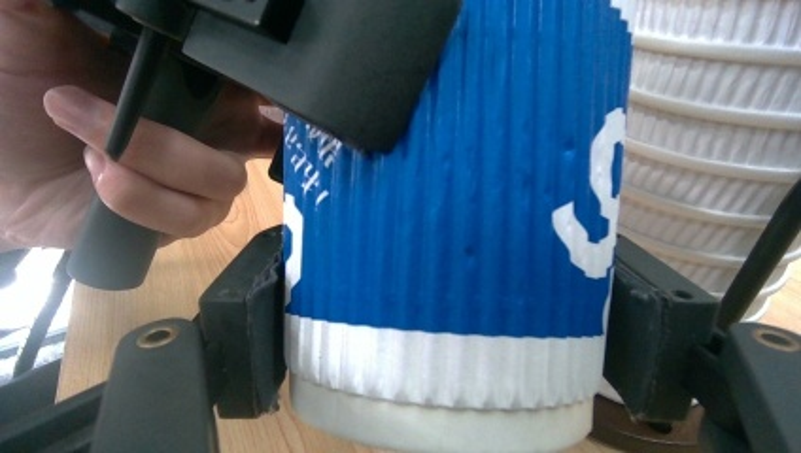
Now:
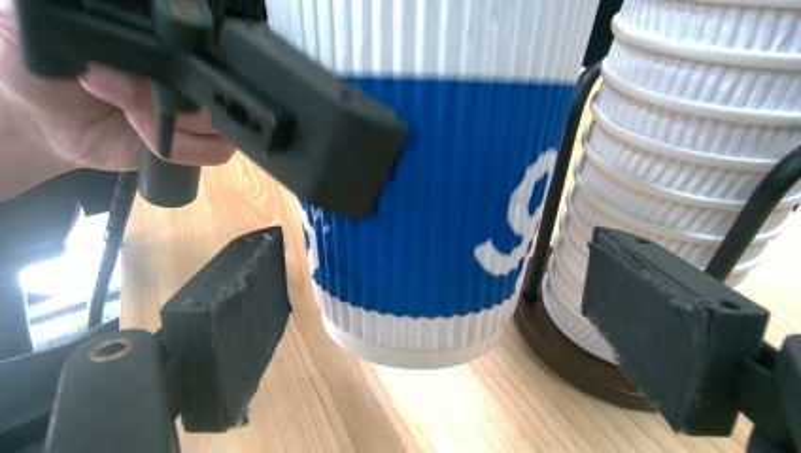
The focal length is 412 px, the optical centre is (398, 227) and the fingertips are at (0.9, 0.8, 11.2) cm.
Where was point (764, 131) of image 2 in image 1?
[788, 136]
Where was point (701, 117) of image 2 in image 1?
[717, 122]
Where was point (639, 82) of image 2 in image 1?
[645, 86]
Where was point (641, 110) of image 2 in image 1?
[648, 117]
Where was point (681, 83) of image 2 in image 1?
[693, 85]
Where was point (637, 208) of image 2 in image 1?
[646, 226]
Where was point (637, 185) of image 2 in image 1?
[644, 200]
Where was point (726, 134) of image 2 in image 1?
[746, 141]
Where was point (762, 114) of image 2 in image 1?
[785, 116]
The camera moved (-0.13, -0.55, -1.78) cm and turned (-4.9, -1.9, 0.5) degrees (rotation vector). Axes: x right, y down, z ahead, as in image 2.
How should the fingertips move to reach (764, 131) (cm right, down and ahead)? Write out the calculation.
Same point in image 1: (788, 136)
Lens distortion: small
With the camera's turn undone = (788, 136) rotated by (4.9, 1.9, -0.5) degrees = (824, 91)
Shift in x = 824 - 764 = 60 px
Pixels from centre = 824 - 398 = 426 px
Depth = (focal length * move right - pixels from centre * move ahead) / shift = (412 * (-0.13) - 426 * (-1.78)) / 60 = (-53.56 - (-758.28)) / 60 = 704.72 / 60 = 11.7 cm
Right of the camera = (x - centre x) * depth / focal length = (764 - 398) * 11.7 / 412 = 10.4 cm
Down from the camera = (y - centre y) * depth / focal length = (131 - 227) * 11.7 / 412 = -2.7 cm
From the fingertips = (right, down, depth) - fingertips = (10.4, -2.7, 11.7) - (0.9, 0.8, 11.2) = (9.5, -3.5, 0.5) cm
If I closed now, would that point be between the fingertips? no
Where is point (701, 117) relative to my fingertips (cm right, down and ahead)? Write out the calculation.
Same point in image 1: (717, 122)
Lens distortion: small
With the camera's turn undone = (717, 122) rotated by (4.9, 1.9, -0.5) degrees = (747, 77)
Shift in x = 747 - 701 = 46 px
Pixels from centre = 747 - 398 = 349 px
Depth = (focal length * move right - pixels from centre * move ahead) / shift = (412 * (-0.13) - 349 * (-1.78)) / 46 = (-53.56 - (-621.22)) / 46 = 567.66 / 46 = 12.3 cm
Right of the camera ~ 9.2 cm
Down from the camera ~ -3.3 cm
From the fingertips = (right, down, depth) - fingertips = (9.2, -3.3, 12.3) - (0.9, 0.8, 11.2) = (8.3, -4.1, 1.1) cm
If I closed now, would that point be between the fingertips? no
